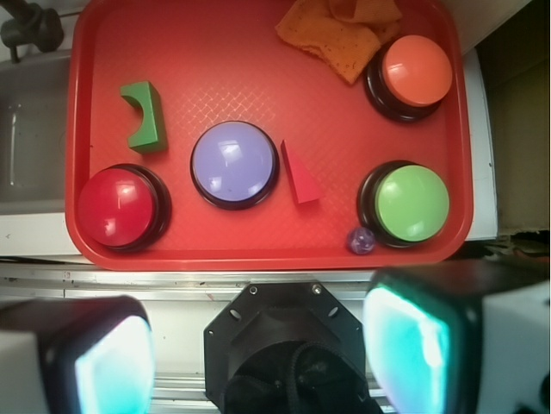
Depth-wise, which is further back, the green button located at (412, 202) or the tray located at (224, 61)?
tray
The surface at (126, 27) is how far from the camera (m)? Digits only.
0.286
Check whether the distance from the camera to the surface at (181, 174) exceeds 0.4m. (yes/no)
No.
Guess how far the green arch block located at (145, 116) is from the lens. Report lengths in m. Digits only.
0.258
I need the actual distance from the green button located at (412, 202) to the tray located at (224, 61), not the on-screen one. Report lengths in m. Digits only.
0.229
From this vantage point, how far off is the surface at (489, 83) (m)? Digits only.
0.291
